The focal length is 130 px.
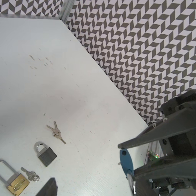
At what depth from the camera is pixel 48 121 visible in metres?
0.344

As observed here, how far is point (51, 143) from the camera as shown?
0.316m

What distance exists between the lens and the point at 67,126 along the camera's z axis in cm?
37.2

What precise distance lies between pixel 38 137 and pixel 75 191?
150 mm

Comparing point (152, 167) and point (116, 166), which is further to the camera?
point (116, 166)

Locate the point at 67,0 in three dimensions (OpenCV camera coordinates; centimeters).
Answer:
(-14.6, -43.1, 65.5)

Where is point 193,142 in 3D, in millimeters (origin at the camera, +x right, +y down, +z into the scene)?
(98, 44, 132)

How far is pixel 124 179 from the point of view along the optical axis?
39.2 centimetres

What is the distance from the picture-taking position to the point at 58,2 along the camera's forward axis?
25.07 inches

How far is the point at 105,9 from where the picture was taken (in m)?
0.629

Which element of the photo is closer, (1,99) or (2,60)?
(1,99)

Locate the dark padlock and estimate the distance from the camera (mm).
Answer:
[47, 156], 283 mm

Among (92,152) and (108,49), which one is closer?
(92,152)

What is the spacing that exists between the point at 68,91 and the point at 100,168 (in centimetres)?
25.5

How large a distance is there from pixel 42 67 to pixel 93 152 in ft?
1.002

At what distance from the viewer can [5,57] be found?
1.211 feet

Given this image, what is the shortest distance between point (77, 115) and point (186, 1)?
0.545m

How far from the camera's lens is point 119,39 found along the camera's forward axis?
0.651 m
